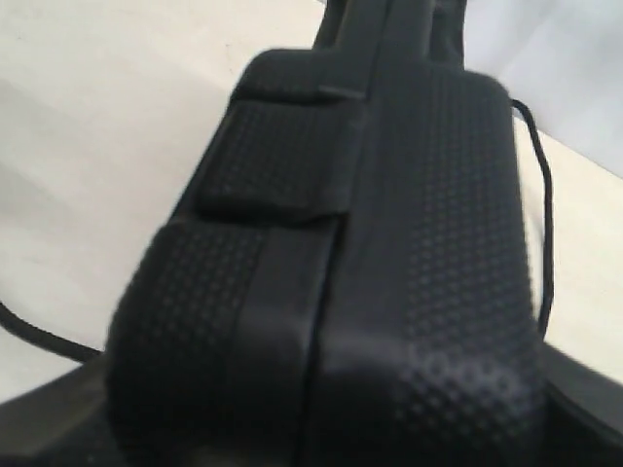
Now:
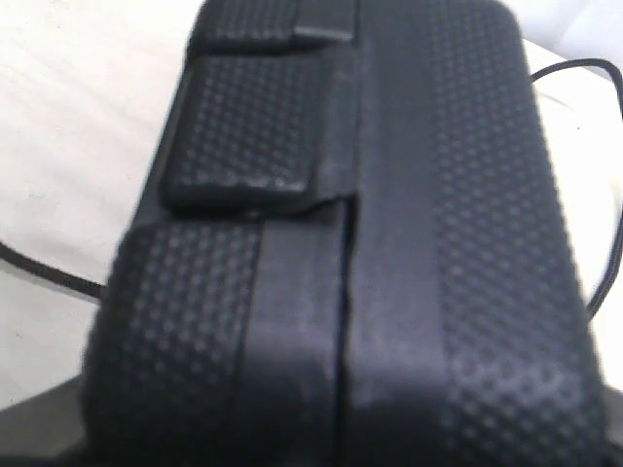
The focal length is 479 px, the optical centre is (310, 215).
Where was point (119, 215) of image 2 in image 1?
[94, 239]
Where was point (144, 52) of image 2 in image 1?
[117, 82]
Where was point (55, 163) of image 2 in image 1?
[28, 186]
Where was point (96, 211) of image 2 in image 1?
[71, 235]
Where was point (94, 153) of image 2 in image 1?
[68, 177]
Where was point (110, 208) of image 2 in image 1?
[85, 232]
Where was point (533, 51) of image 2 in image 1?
hidden
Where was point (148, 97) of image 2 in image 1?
[121, 126]
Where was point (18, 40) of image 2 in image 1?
out of view
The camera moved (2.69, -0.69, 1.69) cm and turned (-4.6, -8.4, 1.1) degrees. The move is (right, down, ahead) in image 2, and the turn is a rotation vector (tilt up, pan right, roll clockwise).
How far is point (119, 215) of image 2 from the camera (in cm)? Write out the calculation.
Same point in image 1: (94, 239)
Lens distortion: small
With the camera's turn undone = (94, 239) rotated by (4.6, 8.4, -1.1) degrees = (174, 203)
Shift in x = 174 - 119 = 55 px
Pixels from centre = 174 - 310 = -136 px
Depth = (focal length * move right - pixels from centre * move ahead) / shift = (479 * 2.69 - (-136) * 1.69) / 55 = (1288.51 - (-229.84)) / 55 = 1518.35 / 55 = 27.6 cm
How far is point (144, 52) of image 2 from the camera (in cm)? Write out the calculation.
Same point in image 1: (117, 82)
Lens distortion: small
With the camera's turn undone = (117, 82) rotated by (4.6, 8.4, -1.1) degrees = (188, 50)
Shift in x = 188 - 144 = 44 px
Pixels from centre = 188 - 310 = -122 px
Depth = (focal length * move right - pixels from centre * move ahead) / shift = (479 * 2.69 - (-122) * 1.69) / 44 = (1288.51 - (-206.18)) / 44 = 1494.69 / 44 = 34.0 cm
